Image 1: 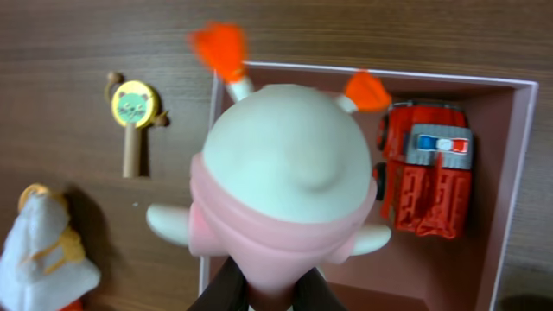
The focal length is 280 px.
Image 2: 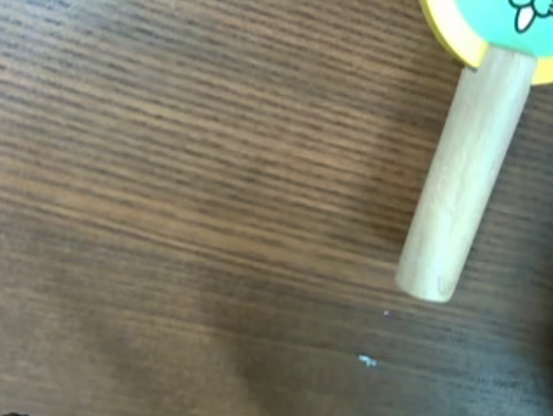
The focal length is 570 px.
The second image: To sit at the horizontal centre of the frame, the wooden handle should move left.
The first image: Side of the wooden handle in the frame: left.
